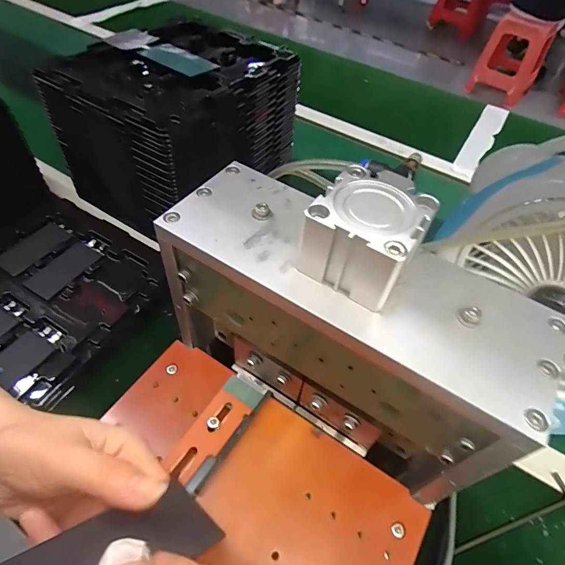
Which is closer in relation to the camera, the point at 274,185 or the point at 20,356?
the point at 274,185

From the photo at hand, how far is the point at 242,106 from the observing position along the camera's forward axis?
49.2 centimetres

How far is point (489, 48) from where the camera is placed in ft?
7.57

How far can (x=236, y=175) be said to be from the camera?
0.27 m

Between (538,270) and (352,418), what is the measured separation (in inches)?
8.64

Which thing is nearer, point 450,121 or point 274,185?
point 274,185

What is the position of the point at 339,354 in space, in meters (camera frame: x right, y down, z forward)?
(0.031, 0.040, 0.219)

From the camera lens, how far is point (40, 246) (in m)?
0.49

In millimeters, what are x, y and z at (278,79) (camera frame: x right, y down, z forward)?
(-6, -273, 528)

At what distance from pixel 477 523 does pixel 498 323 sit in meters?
0.27

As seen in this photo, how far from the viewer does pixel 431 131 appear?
3.159ft

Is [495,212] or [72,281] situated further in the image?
[72,281]

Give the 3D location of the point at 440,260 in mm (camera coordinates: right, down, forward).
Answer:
(93, -13, 231)

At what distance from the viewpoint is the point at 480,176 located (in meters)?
0.39

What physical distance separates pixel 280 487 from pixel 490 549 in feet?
0.74

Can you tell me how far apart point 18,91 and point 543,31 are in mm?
2592

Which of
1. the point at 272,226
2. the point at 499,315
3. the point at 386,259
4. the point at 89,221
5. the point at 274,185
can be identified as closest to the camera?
the point at 386,259

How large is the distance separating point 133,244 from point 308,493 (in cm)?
37.2

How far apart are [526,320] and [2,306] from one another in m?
0.50

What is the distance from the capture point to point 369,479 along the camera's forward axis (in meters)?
0.28

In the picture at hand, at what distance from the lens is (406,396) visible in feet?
0.69

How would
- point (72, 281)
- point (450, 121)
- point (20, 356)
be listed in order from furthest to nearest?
point (450, 121)
point (72, 281)
point (20, 356)

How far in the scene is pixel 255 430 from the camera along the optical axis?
0.29 meters
